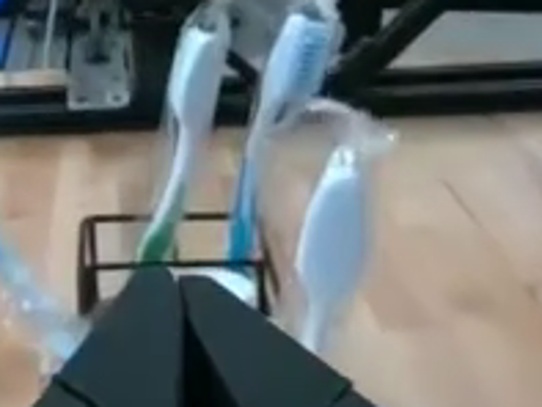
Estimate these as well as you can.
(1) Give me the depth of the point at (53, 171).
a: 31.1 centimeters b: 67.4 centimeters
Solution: b
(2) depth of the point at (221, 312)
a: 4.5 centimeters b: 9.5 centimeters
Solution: b
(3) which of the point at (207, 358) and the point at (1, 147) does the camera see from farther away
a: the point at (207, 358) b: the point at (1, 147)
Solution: b
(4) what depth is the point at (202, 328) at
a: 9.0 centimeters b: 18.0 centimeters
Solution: a
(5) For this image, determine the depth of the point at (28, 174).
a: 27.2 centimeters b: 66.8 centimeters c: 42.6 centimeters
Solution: b
